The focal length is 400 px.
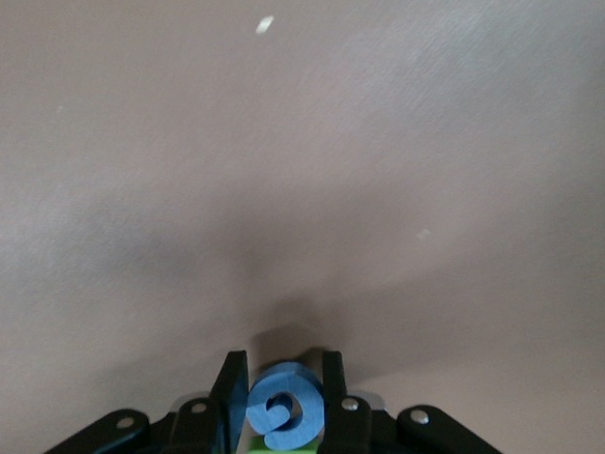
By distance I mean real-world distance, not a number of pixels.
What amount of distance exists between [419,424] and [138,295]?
4.64 inches

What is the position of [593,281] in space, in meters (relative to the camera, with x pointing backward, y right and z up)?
(-0.155, 0.115, -0.021)

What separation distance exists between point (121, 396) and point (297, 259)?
0.323ft

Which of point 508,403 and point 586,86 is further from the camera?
point 508,403

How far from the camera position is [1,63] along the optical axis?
0.15m

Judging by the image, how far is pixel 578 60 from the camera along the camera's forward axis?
5.63 inches

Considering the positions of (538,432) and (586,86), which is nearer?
(586,86)

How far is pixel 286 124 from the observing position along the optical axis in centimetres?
15.1

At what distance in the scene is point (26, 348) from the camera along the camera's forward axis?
173 mm

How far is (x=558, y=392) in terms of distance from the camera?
163mm

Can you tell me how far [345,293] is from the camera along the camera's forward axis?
6.31 inches

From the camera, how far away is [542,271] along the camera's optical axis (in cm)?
15.5

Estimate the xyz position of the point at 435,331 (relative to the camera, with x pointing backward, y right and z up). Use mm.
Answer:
(-161, 54, -42)

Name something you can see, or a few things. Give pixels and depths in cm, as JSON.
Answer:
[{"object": "round blue letter", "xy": [284, 404], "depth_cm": 15.2}]

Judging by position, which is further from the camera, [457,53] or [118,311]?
[118,311]

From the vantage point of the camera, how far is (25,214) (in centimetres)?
16.3

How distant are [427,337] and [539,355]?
0.05m

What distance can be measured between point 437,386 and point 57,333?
16.1 centimetres
